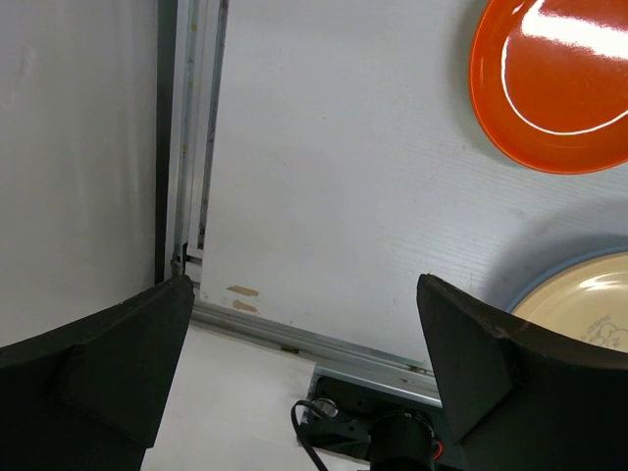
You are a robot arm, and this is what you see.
### Which is closer to where the photo was taken from, the point at <359, 114> or the point at <490, 47>?
the point at <490, 47>

### What is the distance between the camera and the metal rail near <185, 148>?
36.9 cm

### Compare the depth of the orange-red plate near <560, 78> and the point at <77, 265>; which is closer to the camera?
the orange-red plate near <560, 78>

